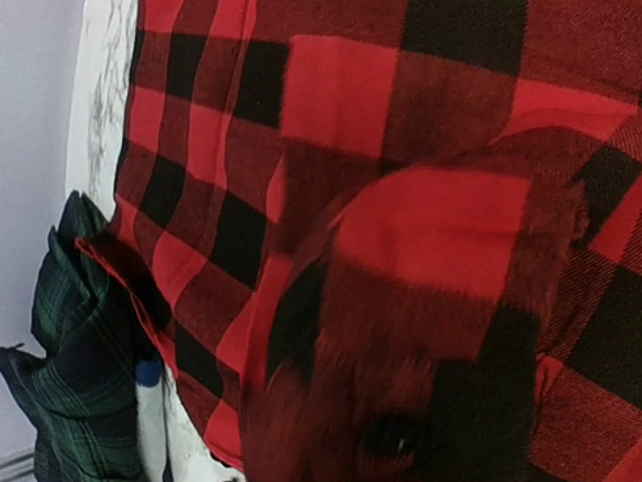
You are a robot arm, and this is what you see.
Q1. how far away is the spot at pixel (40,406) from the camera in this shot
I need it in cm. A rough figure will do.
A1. 30 cm.

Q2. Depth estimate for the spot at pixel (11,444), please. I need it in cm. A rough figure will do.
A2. 44 cm.

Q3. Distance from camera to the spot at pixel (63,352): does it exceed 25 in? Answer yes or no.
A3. No.

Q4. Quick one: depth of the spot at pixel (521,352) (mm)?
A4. 94 mm.

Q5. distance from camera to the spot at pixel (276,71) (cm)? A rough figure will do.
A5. 20 cm.

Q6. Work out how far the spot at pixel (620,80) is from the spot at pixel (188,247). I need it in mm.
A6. 224 mm.

